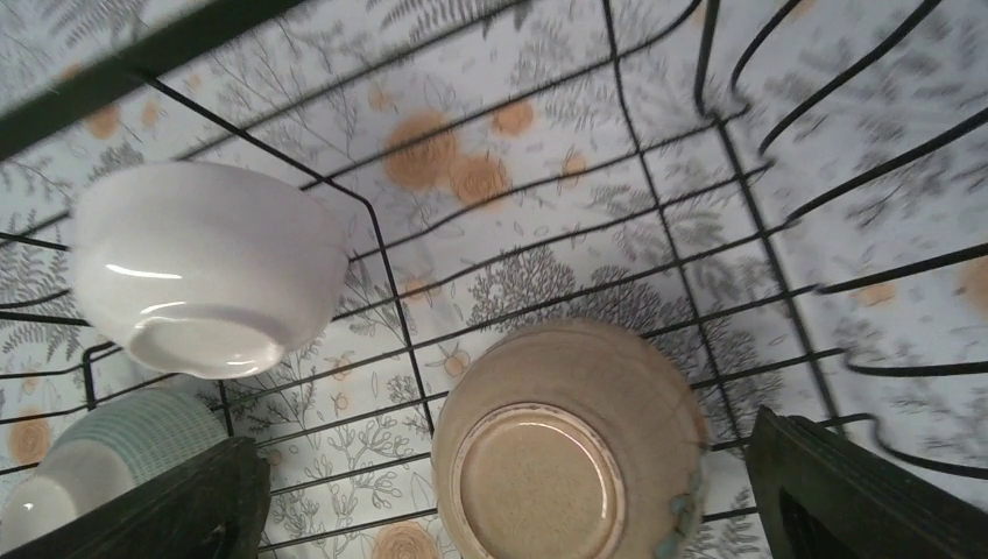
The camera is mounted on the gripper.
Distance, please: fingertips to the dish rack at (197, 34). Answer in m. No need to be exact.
My estimate: 0.14 m.

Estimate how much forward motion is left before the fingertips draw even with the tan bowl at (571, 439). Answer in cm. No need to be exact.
5 cm along the approach axis.

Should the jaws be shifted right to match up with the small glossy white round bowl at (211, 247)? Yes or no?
no

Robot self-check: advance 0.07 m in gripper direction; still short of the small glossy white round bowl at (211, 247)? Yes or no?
yes

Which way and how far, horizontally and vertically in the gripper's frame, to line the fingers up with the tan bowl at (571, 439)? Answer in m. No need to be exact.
The alignment correction needed for the tan bowl at (571, 439) in the gripper frame is 0.02 m right and 0.04 m down.

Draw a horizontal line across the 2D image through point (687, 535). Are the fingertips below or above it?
In the 2D image, the fingertips are above point (687, 535).

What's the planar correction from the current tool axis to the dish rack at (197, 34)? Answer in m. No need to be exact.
The gripper should go 0.09 m left and 0.08 m up.

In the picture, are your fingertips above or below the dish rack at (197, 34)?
In the picture, the fingertips are below the dish rack at (197, 34).

